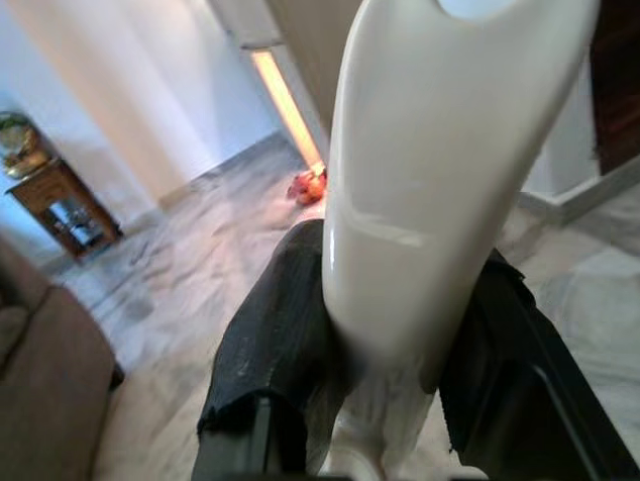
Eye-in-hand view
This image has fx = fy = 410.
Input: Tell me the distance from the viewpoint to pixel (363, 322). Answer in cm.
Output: About 6 cm
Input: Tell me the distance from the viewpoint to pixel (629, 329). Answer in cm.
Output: About 88 cm
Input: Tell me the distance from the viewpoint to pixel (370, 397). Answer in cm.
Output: About 7 cm
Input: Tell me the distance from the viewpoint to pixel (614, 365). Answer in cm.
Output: About 86 cm
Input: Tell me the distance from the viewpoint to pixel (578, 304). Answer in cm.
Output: About 96 cm
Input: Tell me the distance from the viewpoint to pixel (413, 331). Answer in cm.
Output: About 6 cm
